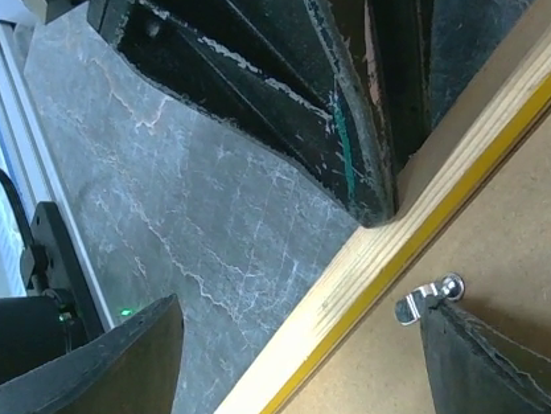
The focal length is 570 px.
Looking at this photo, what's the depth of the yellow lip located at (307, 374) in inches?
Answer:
7.3
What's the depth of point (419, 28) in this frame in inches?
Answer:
5.1
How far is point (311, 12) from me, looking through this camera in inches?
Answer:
4.0
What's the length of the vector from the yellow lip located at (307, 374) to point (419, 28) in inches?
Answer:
4.5
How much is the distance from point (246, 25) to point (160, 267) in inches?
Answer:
7.2
